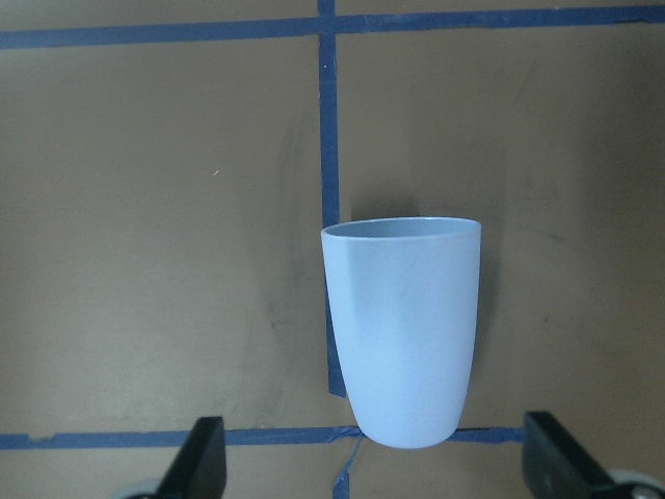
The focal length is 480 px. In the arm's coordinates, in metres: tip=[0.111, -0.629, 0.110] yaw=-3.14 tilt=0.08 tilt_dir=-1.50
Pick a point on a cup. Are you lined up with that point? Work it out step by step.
Cup: at (400, 274)
Spot straight below the gripper: (362, 371)
Gap right in the image ~ 0.017 m
Gap up in the image ~ 0.046 m
Image right, in the arm's axes = (cos(yaw), sin(yaw)) = (cos(-3.14), sin(-3.14)) = (-1.000, -0.002)
Image up, in the arm's axes = (-sin(yaw), cos(yaw)) = (0.002, -1.000)
Move = gap right * image right + gap up * image up = 0.017 * (-1.000, -0.002) + 0.046 * (0.002, -1.000) = (-0.017, -0.046) m
Target = tip + move = (0.111, -0.629) + (-0.017, -0.046) = (0.094, -0.675) m
Length of the move = sqrt((-0.017)**2 + (-0.046)**2) = 0.049 m
Lined up (within 0.02 m)? 0.049 >= 0.02, so no
